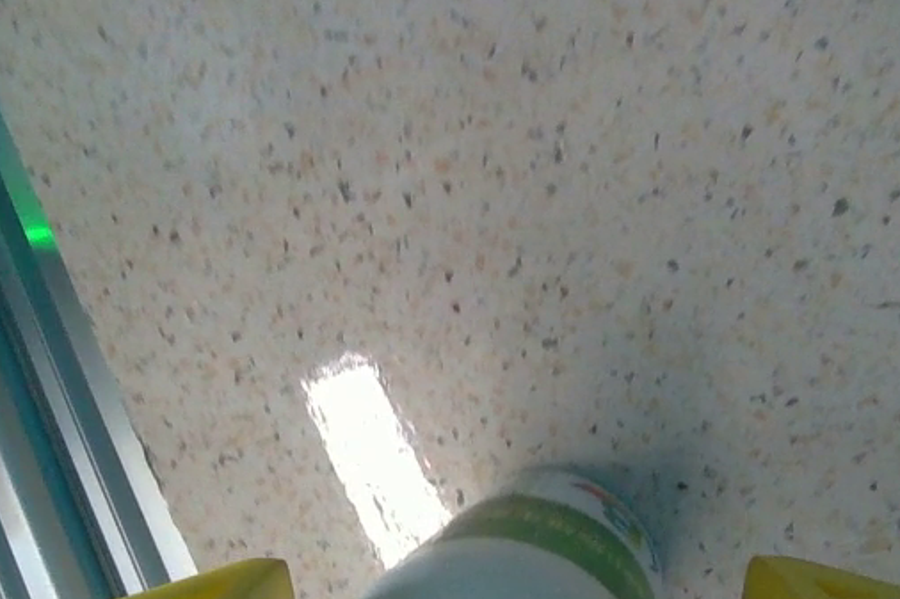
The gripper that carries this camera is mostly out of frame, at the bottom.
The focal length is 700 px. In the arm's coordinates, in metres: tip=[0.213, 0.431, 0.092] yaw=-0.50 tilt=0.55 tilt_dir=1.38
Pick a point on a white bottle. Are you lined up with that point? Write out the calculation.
White bottle: pixel (530, 585)
Spot straight below the gripper: (516, 592)
Offset right in the picture ≈ 0.003 m
Offset up in the picture ≈ 0.001 m
Picture right, in the arm's axes = (cos(yaw), sin(yaw)) = (cos(-0.50), sin(-0.50)) = (0.878, -0.479)
Picture up, in the arm's axes = (-sin(yaw), cos(yaw)) = (0.479, 0.878)
Move = offset right × picture right + offset up × picture up = 0.003 × (0.878, -0.479) + 0.001 × (0.479, 0.878) = (0.003, -0.001) m
Goal = tip + move = (0.213, 0.431) + (0.003, -0.001) = (0.216, 0.430) m
Length of the move = √(0.003² + (-0.001)²) = 0.003 m
Lined up (within 0.02 m)? 0.003 < 0.02, so yes
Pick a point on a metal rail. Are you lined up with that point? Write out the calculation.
Metal rail: pixel (15, 434)
Spot straight below the gripper: (516, 592)
Offset right in the picture ≈ -0.169 m
Offset up in the picture ≈ 0.014 m
Picture right, in the arm's axes = (cos(yaw), sin(yaw)) = (cos(-0.50), sin(-0.50)) = (0.878, -0.479)
Picture up, in the arm's axes = (-sin(yaw), cos(yaw)) = (0.479, 0.878)
Move = offset right × picture right + offset up × picture up = -0.169 × (0.878, -0.479) + 0.014 × (0.479, 0.878) = (-0.142, 0.093) m
Goal = tip + move = (0.213, 0.431) + (-0.142, 0.093) = (0.071, 0.524) m
Length of the move = √((-0.142)² + 0.093²) = 0.170 m
Lined up (within 0.02 m)? 0.170 ≥ 0.02, so no
